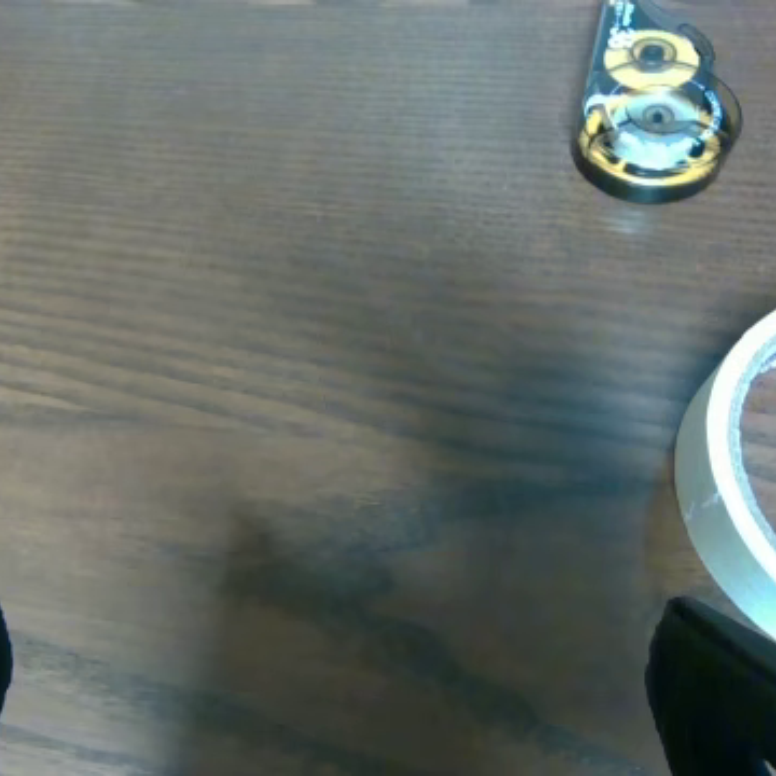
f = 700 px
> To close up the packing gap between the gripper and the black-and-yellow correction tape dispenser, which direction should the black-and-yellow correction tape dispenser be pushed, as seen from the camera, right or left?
left
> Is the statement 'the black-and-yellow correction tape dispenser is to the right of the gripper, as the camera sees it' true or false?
true
